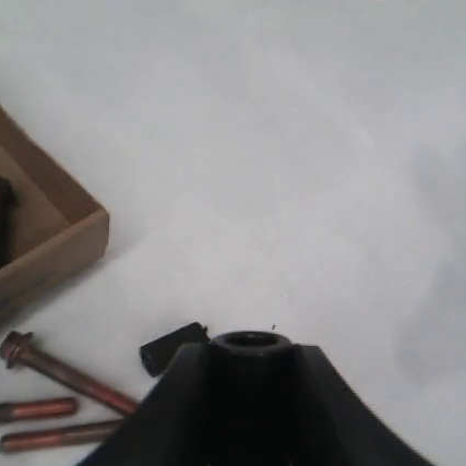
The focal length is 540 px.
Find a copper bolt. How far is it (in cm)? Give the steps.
Pixel: (19, 349)
Opposite edges: (2, 343), (117, 390)
Span in the image = sqrt((117 - 2)^2 + (390 - 343)^2) = 124 px
True span ≈ 6.0 cm
Distance = focal length * true span / span in the image = 540 * 6.0 / 124 = 26.1 cm
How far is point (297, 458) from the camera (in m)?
0.105
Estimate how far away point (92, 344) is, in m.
0.286
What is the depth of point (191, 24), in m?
0.410
